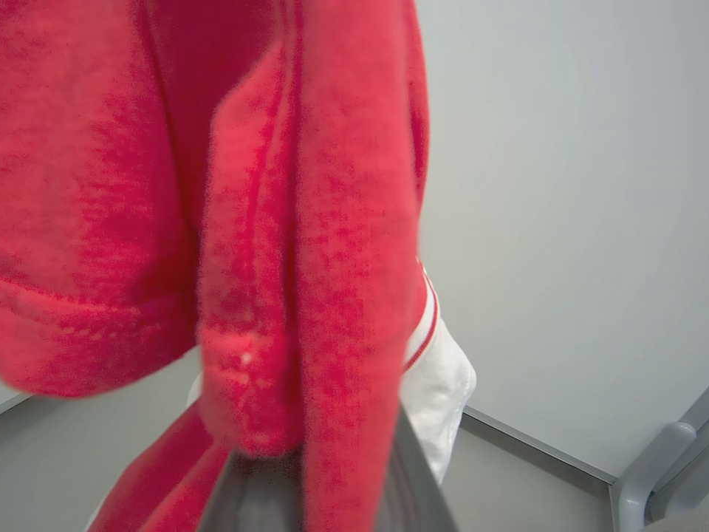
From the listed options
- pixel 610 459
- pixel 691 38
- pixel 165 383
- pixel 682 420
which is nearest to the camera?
pixel 691 38

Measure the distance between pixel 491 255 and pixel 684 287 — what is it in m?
0.262

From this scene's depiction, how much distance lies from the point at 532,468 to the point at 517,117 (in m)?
0.676

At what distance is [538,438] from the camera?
700 millimetres

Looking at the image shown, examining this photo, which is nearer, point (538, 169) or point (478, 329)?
point (538, 169)

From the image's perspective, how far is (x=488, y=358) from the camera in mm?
695

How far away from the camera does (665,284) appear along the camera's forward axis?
1.798 ft

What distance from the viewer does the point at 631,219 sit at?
0.544m

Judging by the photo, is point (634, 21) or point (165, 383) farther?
point (165, 383)

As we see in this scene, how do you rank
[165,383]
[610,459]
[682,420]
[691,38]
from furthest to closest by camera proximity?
[165,383] > [610,459] > [682,420] > [691,38]

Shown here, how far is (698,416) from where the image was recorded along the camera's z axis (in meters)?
0.575

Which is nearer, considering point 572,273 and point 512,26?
point 512,26

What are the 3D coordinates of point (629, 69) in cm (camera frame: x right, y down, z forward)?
(34.8, -24.9, 49.2)

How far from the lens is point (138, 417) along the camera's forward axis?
661 mm

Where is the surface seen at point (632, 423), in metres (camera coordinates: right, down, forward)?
(0.470, 0.266, 0.620)

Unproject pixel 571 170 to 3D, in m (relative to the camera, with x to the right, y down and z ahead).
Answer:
(0.310, -0.137, 0.555)

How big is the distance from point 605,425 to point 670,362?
15.5 cm

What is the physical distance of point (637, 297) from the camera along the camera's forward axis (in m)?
0.567

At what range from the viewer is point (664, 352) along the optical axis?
0.572m

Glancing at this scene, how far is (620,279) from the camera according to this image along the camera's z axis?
570 mm

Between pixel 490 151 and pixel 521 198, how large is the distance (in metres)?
0.087

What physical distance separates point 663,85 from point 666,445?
54.4 cm

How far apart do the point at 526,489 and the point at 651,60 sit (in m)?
0.724
